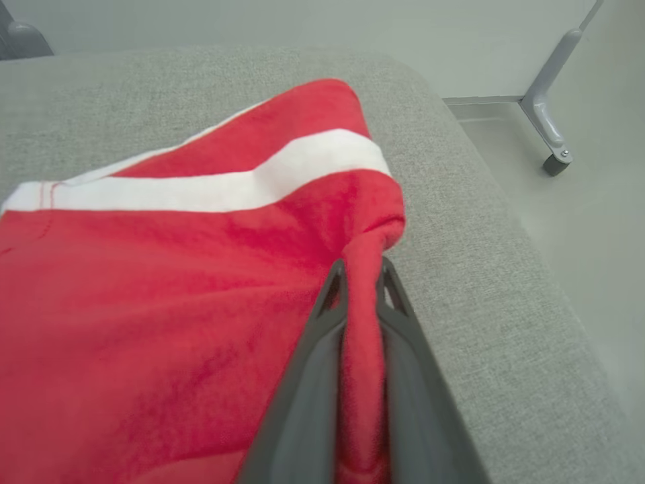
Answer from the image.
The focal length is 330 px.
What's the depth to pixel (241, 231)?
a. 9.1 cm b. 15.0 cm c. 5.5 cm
b. 15.0 cm
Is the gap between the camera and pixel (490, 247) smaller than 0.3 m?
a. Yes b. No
a. Yes
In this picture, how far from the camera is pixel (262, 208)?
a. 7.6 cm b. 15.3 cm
b. 15.3 cm
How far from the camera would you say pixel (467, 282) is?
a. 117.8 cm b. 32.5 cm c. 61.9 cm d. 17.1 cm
d. 17.1 cm
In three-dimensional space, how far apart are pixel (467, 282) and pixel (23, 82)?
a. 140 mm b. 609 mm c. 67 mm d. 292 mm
d. 292 mm
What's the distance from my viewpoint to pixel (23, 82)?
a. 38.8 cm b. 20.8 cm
b. 20.8 cm
